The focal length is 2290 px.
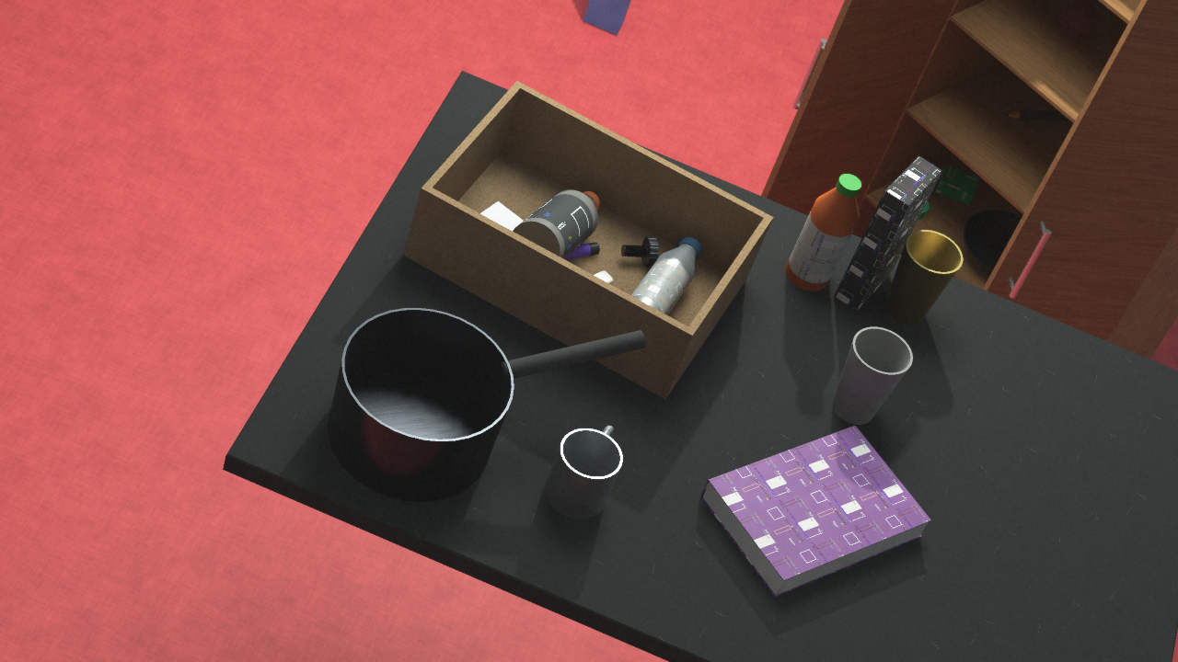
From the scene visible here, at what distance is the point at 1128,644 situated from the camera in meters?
2.757

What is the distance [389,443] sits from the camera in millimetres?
2559

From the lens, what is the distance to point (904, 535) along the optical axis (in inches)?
108.57

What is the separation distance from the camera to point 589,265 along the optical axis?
116.40 inches

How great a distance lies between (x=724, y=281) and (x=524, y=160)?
1.231 feet

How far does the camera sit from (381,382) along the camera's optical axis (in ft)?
8.965

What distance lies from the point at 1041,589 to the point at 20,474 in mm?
1701

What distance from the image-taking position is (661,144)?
15.026ft

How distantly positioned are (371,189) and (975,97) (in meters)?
1.132

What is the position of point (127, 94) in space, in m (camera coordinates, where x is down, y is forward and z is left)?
(-0.445, 4.296, 0.866)

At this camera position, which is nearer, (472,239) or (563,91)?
(472,239)

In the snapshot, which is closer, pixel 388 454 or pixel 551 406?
pixel 388 454

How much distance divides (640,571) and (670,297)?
40.6 cm

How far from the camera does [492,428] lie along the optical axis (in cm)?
258.9

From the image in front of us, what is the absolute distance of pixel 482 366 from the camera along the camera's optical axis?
8.856 feet

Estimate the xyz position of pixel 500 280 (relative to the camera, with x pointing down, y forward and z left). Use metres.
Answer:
(-0.062, 2.840, 0.110)

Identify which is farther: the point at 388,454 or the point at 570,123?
the point at 570,123

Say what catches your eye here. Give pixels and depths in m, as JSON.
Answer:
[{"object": "pot", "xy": [432, 398], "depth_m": 2.736}, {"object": "cup", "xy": [871, 373], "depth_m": 2.807}]
